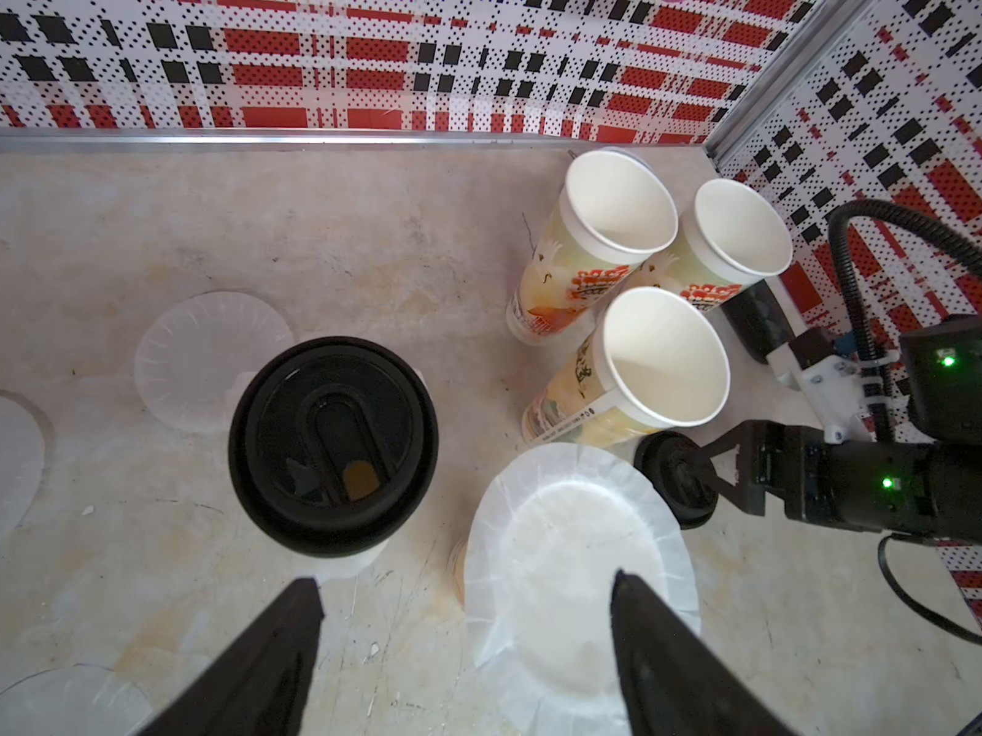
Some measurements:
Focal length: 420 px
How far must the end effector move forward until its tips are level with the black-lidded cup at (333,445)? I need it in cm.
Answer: ~7.6cm
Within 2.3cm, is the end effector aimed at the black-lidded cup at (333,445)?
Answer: no
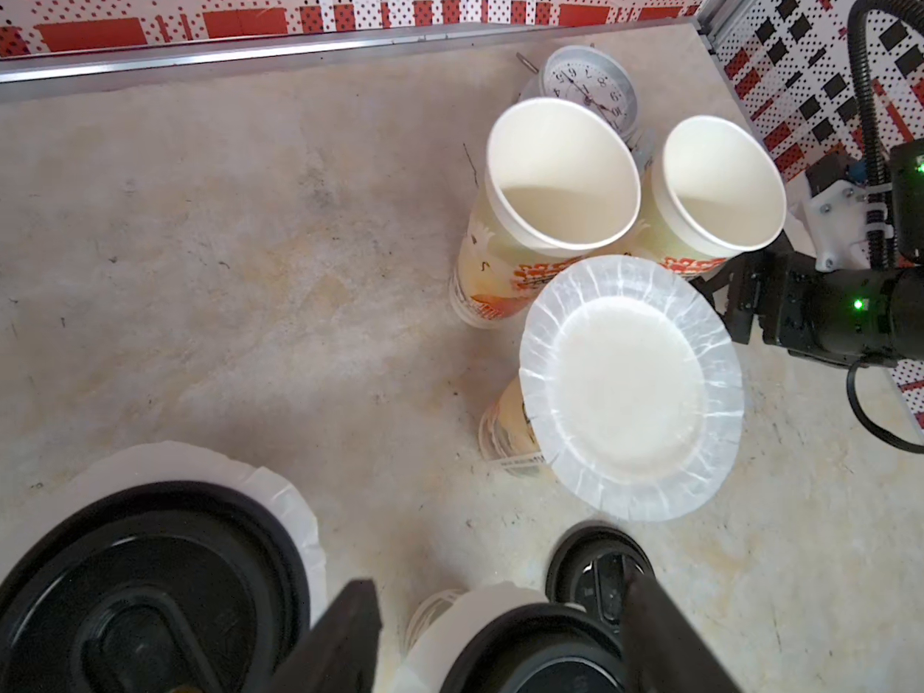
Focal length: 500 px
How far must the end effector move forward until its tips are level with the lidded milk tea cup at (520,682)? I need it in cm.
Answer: ~3.6cm
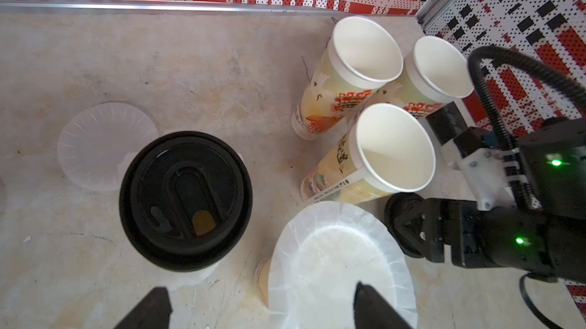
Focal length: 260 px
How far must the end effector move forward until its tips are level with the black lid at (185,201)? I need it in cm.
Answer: ~7.2cm
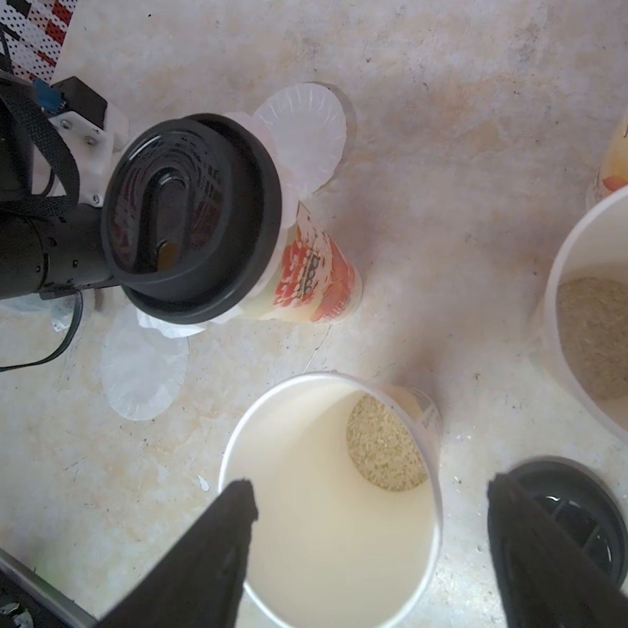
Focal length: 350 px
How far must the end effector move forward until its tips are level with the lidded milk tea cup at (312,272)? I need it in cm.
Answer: ~13.2cm
